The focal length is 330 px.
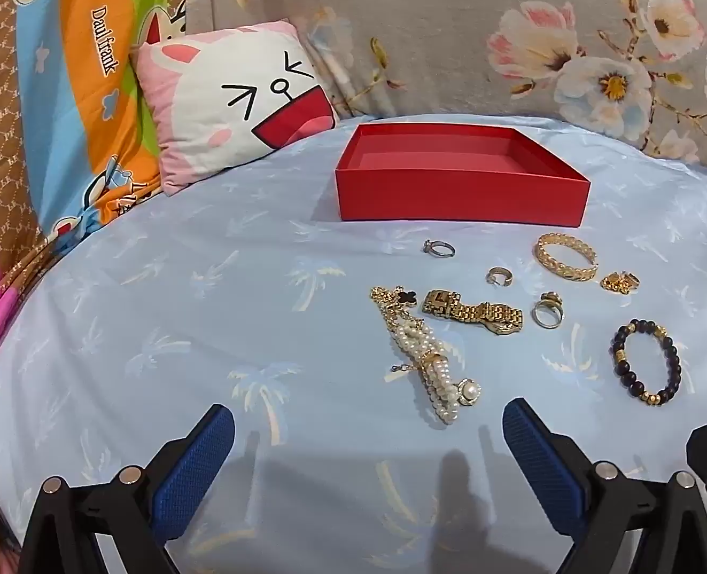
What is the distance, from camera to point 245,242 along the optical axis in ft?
0.947

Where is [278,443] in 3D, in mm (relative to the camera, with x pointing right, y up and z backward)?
(-35, -71, -136)

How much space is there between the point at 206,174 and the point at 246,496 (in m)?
0.499

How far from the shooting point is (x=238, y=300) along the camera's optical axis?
221mm

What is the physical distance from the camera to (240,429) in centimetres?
14.3

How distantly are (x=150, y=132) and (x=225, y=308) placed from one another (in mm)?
502

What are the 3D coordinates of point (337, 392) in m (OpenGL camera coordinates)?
(-0.008, -0.052, -0.157)

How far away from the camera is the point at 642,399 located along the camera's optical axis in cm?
12.1

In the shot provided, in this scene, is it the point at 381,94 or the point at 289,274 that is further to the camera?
the point at 381,94

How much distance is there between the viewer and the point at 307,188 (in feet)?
1.245

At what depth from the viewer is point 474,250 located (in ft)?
0.807

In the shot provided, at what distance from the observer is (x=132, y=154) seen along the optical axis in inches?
18.38

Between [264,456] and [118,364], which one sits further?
[118,364]

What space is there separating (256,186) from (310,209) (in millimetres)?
131

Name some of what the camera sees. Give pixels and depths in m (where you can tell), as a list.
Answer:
- pale blue sheet (152, 335): 0.201 m
- open red box (462, 196): 0.271 m
- gold watch (473, 313): 0.187 m
- gold bangle (566, 257)
- pearl strand (433, 369)

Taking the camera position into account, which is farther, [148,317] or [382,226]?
[382,226]

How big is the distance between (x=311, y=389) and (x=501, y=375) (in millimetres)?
98

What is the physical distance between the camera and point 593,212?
299mm
